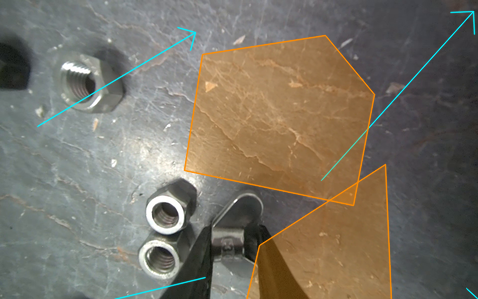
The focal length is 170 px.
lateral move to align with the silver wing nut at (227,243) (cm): 0.3 to the left
